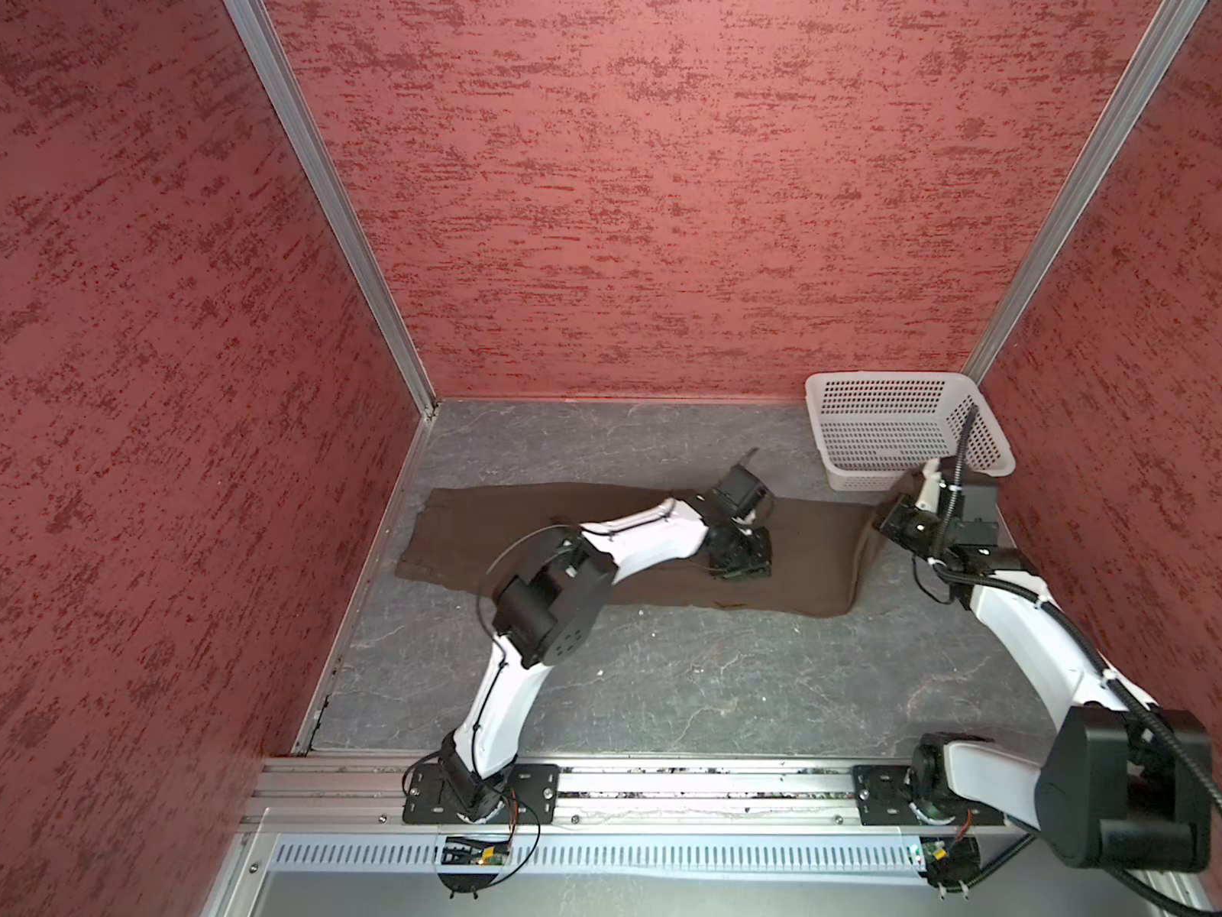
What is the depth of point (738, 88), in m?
0.78
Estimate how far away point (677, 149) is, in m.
0.85
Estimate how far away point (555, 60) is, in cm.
75.9
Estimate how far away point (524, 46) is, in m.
0.75
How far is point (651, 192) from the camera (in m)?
0.90
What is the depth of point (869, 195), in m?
0.91
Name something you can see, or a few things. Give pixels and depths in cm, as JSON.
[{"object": "white slotted cable duct", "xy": [550, 856], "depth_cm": 71.5}]
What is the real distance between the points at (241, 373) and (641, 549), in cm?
58.7
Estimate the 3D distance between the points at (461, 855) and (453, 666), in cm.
24.9
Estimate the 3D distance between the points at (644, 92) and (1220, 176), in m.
0.74
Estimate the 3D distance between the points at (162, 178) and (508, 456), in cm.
64.9
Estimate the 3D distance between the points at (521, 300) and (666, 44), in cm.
49.9
